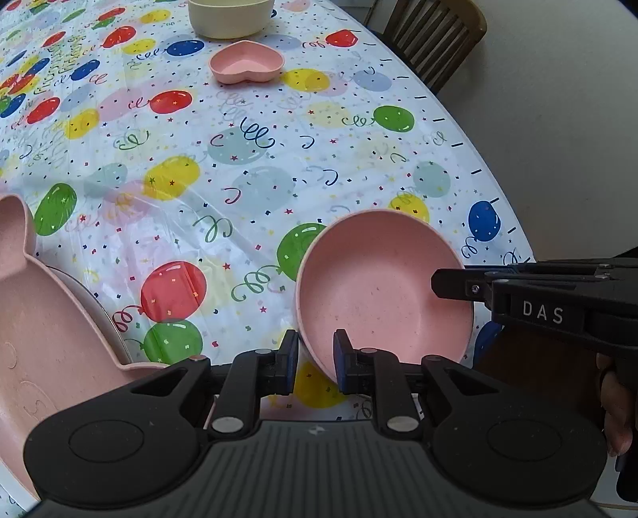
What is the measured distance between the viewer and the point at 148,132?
0.716ft

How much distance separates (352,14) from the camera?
2.844 ft

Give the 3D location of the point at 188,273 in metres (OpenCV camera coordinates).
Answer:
(-0.088, 0.005, 0.194)

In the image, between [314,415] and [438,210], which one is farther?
[438,210]

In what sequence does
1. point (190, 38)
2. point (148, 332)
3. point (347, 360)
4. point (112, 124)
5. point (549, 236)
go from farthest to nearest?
point (549, 236)
point (190, 38)
point (112, 124)
point (148, 332)
point (347, 360)

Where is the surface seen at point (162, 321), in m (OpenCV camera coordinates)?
(-0.104, 0.037, 0.181)

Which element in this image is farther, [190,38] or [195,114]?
[190,38]

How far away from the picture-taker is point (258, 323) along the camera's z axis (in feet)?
0.642

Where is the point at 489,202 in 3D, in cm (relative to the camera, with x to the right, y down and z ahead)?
(18.9, -6.9, 28.0)

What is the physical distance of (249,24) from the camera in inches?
10.18

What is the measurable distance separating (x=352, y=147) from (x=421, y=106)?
127mm

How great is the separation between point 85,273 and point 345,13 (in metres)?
0.495

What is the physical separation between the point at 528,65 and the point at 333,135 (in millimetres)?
822

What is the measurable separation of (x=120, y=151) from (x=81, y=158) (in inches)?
1.68

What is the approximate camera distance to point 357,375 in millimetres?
96

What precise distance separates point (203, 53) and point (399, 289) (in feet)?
1.061

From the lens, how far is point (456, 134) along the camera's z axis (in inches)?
11.81

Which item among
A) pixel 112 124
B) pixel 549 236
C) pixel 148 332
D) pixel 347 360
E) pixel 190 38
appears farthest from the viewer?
pixel 549 236

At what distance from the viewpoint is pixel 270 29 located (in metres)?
0.297

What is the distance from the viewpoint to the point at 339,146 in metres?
0.254

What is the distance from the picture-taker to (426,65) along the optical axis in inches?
31.26

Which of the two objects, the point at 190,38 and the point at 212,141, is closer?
the point at 212,141

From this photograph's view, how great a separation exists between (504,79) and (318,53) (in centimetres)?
76.1
